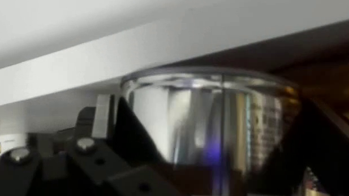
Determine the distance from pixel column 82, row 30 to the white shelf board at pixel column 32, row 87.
13.2 inches
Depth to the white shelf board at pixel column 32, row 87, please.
6.6 inches
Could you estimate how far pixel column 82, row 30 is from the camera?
19.2 inches
